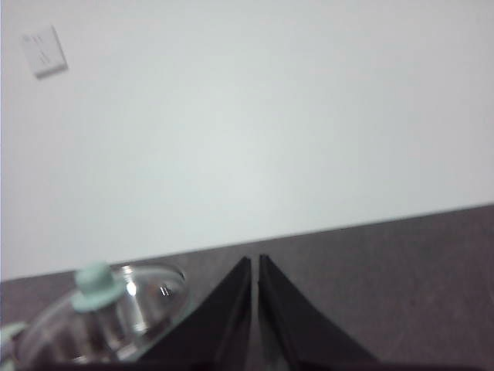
1. Robot, how far are your fingertips from the lid at (104, 312) in centimeters?
roughly 27.6 cm
